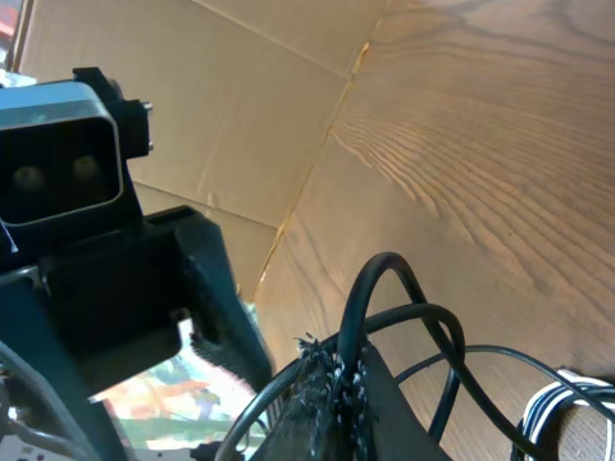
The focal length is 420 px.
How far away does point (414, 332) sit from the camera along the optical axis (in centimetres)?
46.2

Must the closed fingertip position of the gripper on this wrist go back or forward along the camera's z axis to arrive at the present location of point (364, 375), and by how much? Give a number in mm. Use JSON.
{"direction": "back", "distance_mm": 17}

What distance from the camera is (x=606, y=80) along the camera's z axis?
332 millimetres

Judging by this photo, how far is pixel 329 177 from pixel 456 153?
0.387 meters

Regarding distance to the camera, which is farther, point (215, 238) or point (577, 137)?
point (577, 137)

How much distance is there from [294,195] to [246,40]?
347mm

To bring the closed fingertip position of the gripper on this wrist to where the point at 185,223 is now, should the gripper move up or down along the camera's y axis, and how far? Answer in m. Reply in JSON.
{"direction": "up", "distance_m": 0.038}

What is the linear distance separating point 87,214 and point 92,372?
70mm

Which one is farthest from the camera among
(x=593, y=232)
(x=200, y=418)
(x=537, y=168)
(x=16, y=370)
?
(x=200, y=418)

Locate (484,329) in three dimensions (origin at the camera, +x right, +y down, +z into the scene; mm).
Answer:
(163, 91, 371)

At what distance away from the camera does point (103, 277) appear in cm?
17.9

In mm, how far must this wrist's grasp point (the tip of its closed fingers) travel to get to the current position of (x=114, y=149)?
120

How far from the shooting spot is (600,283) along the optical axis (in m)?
0.287

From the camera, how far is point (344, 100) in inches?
36.04

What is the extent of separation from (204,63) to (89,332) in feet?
2.538

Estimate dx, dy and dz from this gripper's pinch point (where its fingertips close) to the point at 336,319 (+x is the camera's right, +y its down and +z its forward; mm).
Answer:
(39, 102, 542)

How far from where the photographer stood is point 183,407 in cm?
118.5

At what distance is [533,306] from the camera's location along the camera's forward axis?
0.332 meters

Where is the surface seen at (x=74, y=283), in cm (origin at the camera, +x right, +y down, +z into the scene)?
(-9.3, 2.1, 17.3)

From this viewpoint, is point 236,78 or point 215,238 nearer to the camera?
point 215,238

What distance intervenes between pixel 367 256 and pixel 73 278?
478mm

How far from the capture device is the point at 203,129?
2.944 ft

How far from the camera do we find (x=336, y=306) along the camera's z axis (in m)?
0.650

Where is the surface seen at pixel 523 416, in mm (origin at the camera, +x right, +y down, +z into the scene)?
(159, 137, 295)

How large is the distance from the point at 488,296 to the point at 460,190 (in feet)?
0.449

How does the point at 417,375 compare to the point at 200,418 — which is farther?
the point at 200,418

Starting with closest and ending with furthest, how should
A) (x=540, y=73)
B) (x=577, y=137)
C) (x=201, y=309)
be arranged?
(x=201, y=309) → (x=577, y=137) → (x=540, y=73)
